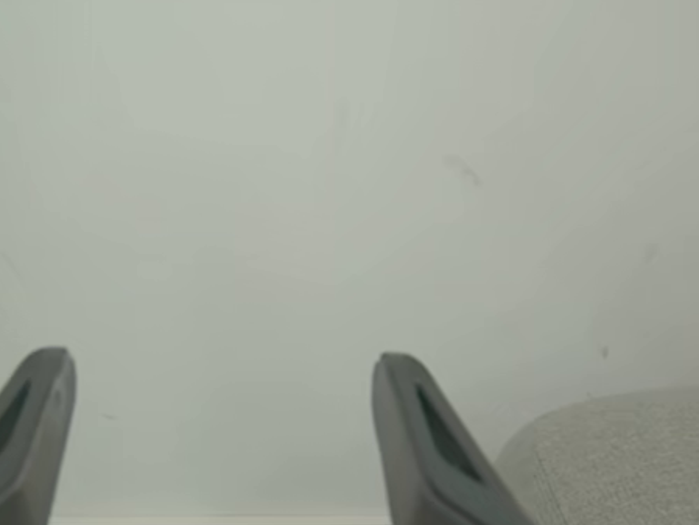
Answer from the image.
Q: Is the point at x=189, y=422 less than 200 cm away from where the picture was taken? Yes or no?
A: yes
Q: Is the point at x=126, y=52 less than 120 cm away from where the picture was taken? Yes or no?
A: yes
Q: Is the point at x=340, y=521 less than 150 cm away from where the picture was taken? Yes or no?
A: yes
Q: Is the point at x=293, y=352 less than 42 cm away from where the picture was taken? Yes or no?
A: no
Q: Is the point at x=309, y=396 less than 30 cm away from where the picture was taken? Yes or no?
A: no
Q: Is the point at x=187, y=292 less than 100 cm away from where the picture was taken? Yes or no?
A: yes
